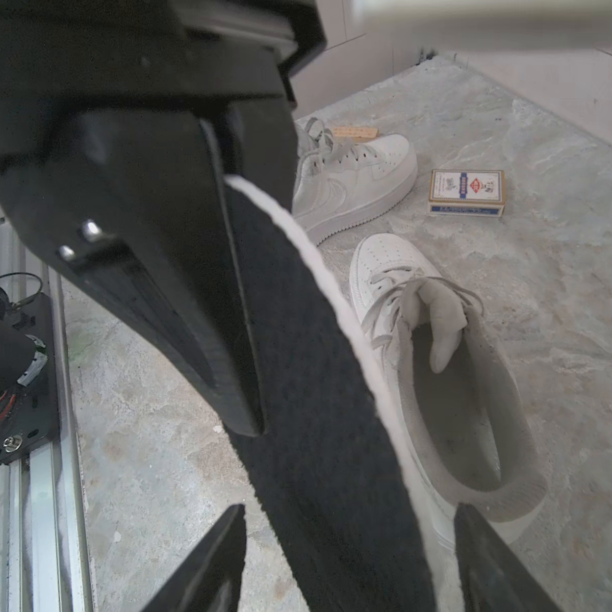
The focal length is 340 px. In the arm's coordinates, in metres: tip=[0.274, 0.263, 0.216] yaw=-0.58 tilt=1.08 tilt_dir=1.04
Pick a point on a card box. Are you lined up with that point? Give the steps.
Card box: at (467, 193)
Where the gripper would land, going straight down: (375, 562)
Error right in the image ≈ 0.130 m
Error up in the image ≈ 0.358 m
Image right, in the arm's axes = (cos(yaw), sin(yaw)) = (cos(-0.58), sin(-0.58)) = (0.836, -0.548)
Image up, in the arm's axes = (-sin(yaw), cos(yaw)) = (0.548, 0.836)
Move = error right × image right + error up × image up = 0.130 × (0.836, -0.548) + 0.358 × (0.548, 0.836) = (0.305, 0.228) m
Target = tip + move = (0.274, 0.263) + (0.305, 0.228) = (0.579, 0.491) m
Length of the move = √(0.305² + 0.228²) = 0.381 m
Lined up (within 0.02 m)? 0.381 ≥ 0.02, so no
